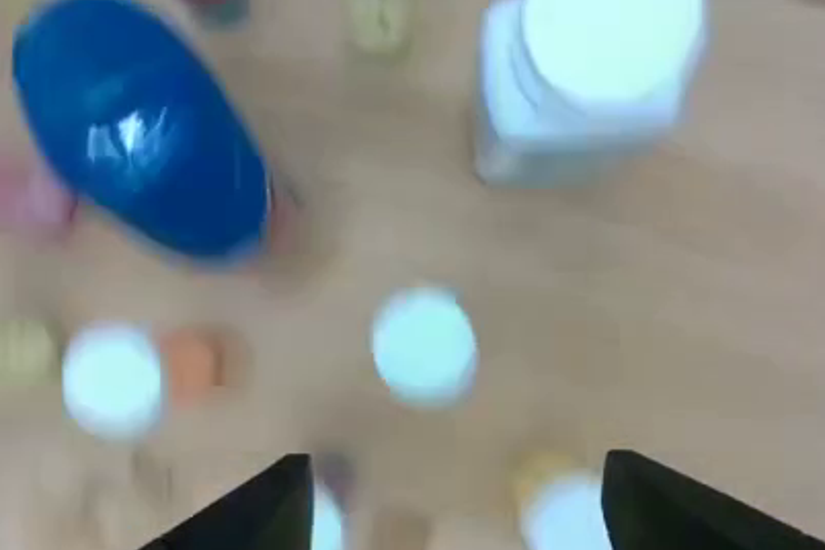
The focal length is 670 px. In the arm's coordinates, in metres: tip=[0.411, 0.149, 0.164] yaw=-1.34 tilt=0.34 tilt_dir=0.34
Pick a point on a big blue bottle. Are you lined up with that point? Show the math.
Big blue bottle: at (140, 124)
Spot straight below the gripper: (441, 417)
Gap right in the picture ≈ -0.062 m
Gap up in the picture ≈ 0.069 m
Picture right, in the arm's axes = (cos(yaw), sin(yaw)) = (cos(-1.34), sin(-1.34)) = (0.229, -0.973)
Picture up, in the arm's axes = (-sin(yaw), cos(yaw)) = (0.973, 0.229)
Move = gap right × picture right + gap up × picture up = -0.062 × (0.229, -0.973) + 0.069 × (0.973, 0.229) = (0.053, 0.076) m
Goal = tip + move = (0.411, 0.149) + (0.053, 0.076) = (0.464, 0.225) m
Distance to move = √(0.053² + 0.076²) = 0.093 m
Lined up (within 0.02 m)? 0.093 ≥ 0.02, so no
